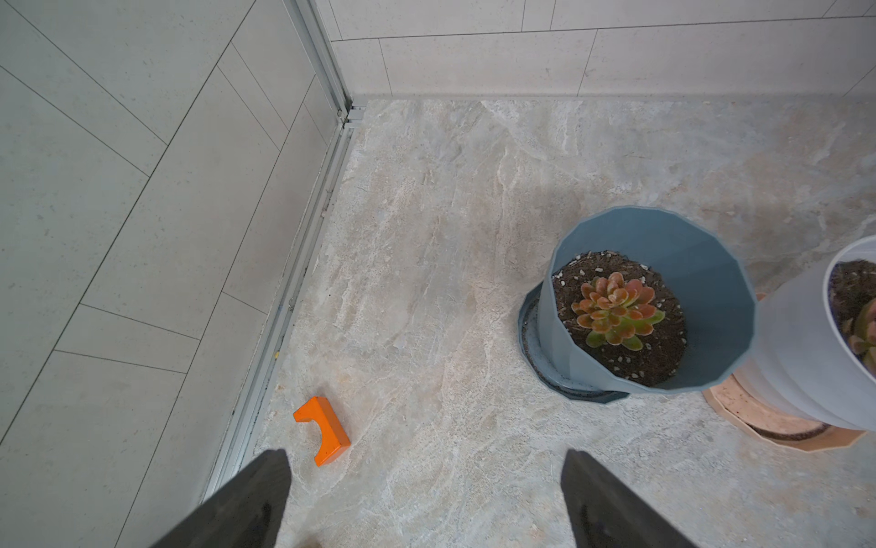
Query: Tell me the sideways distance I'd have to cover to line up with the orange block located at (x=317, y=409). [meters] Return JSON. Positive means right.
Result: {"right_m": -0.113}
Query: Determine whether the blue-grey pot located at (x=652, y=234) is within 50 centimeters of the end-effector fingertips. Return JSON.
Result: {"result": true}
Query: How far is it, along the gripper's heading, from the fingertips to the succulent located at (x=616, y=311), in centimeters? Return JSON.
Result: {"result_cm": 15.1}
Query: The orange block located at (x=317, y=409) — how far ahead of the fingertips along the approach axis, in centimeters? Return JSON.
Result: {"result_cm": 17.1}
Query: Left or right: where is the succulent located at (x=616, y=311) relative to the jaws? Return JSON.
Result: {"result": "right"}
